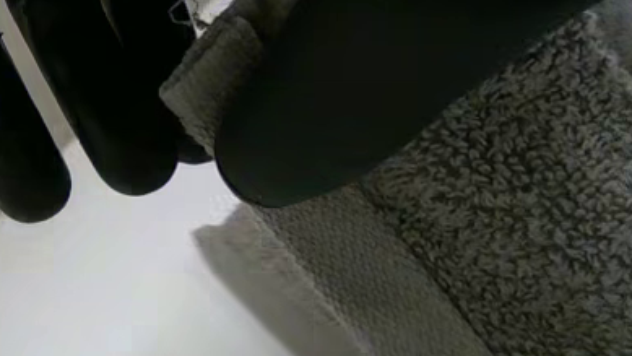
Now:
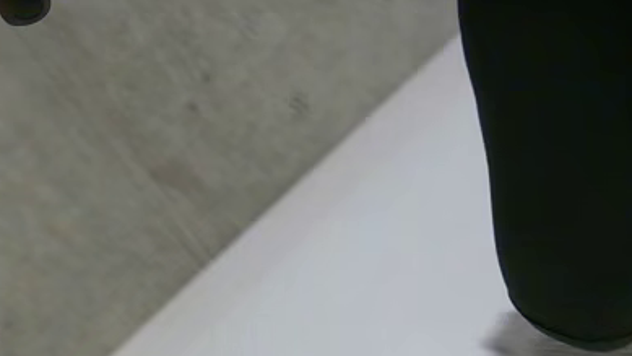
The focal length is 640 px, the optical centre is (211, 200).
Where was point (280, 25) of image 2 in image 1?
out of view
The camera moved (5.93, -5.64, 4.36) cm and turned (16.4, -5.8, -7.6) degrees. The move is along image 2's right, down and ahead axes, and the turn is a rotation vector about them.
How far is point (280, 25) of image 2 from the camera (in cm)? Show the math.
Same point in image 1: out of view, so can't triangulate
Depth by eye ≈ 71.8 cm
